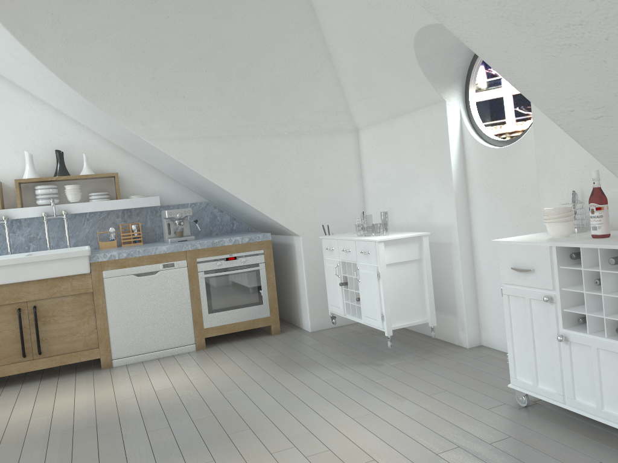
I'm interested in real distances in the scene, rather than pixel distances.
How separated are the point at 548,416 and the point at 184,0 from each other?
334 centimetres

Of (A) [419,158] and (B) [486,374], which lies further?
(A) [419,158]

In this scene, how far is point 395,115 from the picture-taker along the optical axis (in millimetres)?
4596

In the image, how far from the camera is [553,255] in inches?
102

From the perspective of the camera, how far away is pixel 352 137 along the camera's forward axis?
5.23m

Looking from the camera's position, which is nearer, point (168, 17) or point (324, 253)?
point (168, 17)

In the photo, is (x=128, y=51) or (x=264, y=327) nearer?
(x=128, y=51)

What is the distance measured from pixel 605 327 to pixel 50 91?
4.42 meters

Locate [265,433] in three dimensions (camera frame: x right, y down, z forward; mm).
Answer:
(-233, 1180, 2889)

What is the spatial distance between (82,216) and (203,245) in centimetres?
139

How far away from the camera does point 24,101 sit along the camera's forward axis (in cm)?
511

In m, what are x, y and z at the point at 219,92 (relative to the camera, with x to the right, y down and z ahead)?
(-0.74, -1.02, 4.42)

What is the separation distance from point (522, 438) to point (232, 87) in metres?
3.26

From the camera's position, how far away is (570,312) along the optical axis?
260cm

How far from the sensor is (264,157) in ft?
16.0

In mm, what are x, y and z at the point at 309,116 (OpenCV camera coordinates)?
(8, -910, 4889)

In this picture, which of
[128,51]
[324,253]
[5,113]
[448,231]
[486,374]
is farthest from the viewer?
[5,113]

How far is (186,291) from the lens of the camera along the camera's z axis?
474cm

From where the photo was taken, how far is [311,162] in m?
5.06

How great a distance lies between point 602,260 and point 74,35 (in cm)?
344

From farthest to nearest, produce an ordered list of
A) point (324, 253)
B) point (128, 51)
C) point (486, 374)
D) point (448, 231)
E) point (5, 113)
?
point (5, 113), point (324, 253), point (448, 231), point (128, 51), point (486, 374)

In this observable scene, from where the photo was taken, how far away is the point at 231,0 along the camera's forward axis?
12.1 feet

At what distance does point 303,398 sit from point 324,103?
2.61 m
